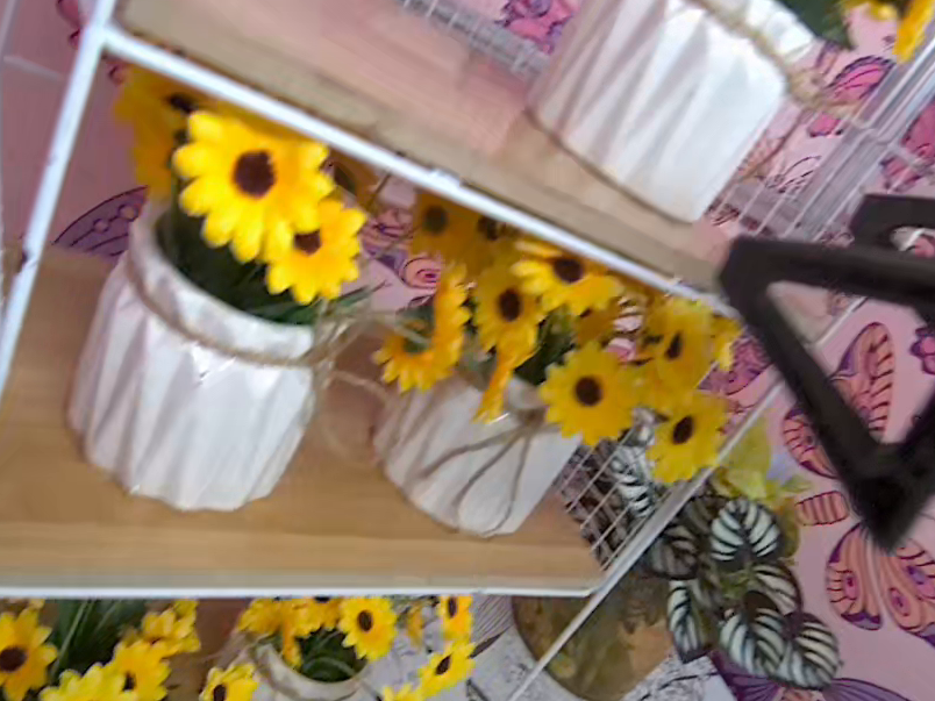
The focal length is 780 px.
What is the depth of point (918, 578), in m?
0.75
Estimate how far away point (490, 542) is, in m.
0.37
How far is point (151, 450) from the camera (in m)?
0.27
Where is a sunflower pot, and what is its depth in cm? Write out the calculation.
Position in the image: (664, 86)
Endpoints: (580, 10), (759, 134)
Span in the image = sqrt((759 - 580)**2 + (134 - 10)**2) = 218 px
Physical span ~ 8.3 cm
Depth = focal length * physical span / span in the image = 780 * 8.3 / 218 = 29.7 cm
